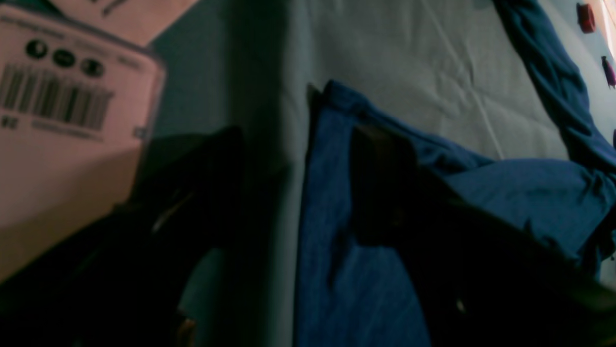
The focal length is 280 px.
In this image, the depth of pixel (313,49) is roughly 133 mm.
In this image, the depth of pixel (313,341) is roughly 132 mm.
In this image, the depth of pixel (16,9) is roughly 64 mm.
In this image, the depth of pixel (273,69) is roughly 119 mm.
In this image, the depth of pixel (344,241) is roughly 140 mm.
In this image, the depth of pixel (395,314) is roughly 161 mm.
The z-distance from the camera to pixel (483,179) is 201 mm.
